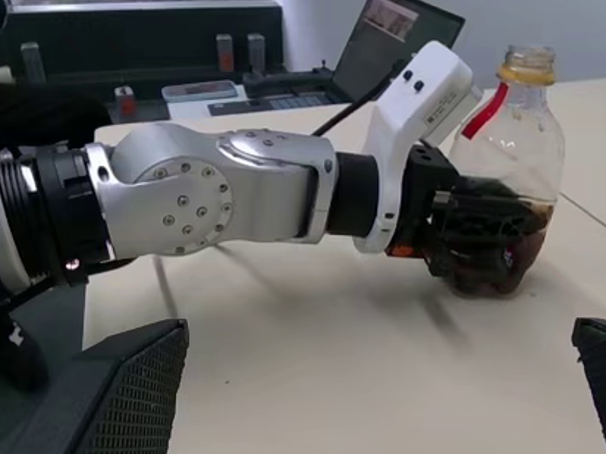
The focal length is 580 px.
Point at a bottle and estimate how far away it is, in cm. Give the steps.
Pixel: (508, 153)
Edge pixels: (506, 295), (508, 51)
Apparent span = √((508 − 506)² + (295 − 51)²) = 244 px
Real span ≈ 15.3 cm
Distance from the camera = focal length × real span / apparent span = 580 × 15.3 / 244 = 36.4 cm
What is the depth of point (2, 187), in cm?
25.9
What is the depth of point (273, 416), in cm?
30.2
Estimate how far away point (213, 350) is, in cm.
34.0
